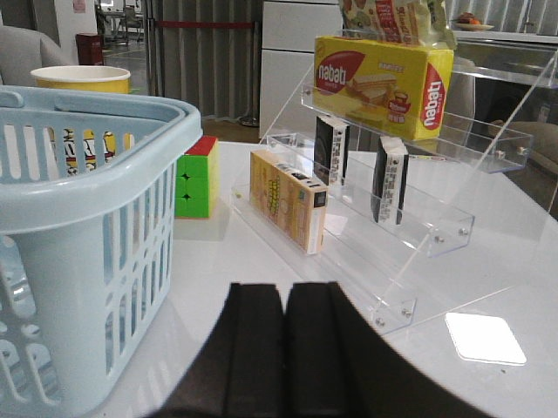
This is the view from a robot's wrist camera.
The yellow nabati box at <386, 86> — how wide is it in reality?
I'd put it at 9.0 cm.
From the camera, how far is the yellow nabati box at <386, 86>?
The yellow nabati box at <386, 86> sits about 46.4 cm away.
